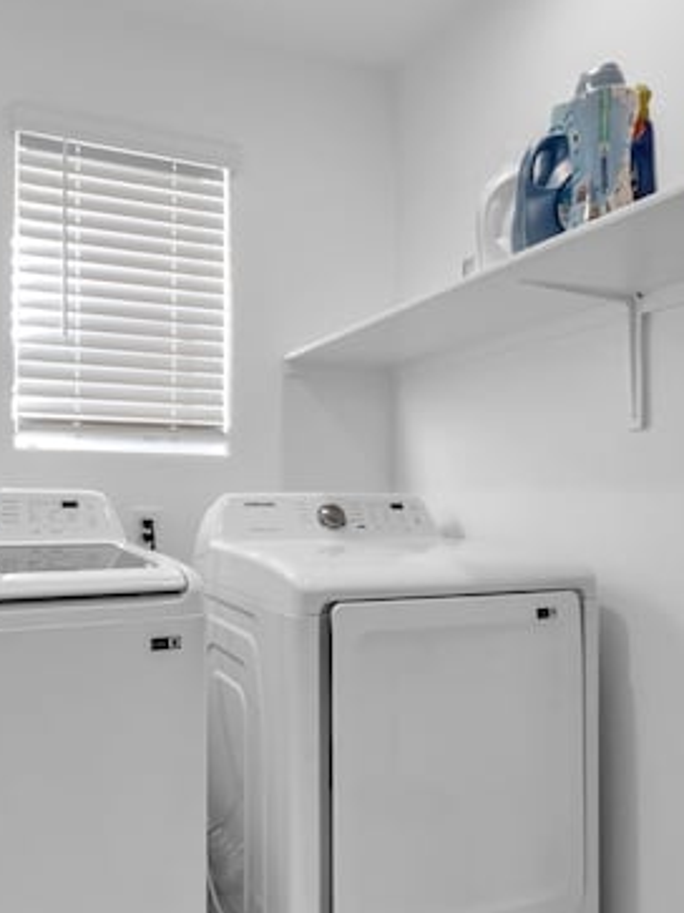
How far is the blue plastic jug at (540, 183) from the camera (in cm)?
151.2
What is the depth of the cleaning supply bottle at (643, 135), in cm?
143.8
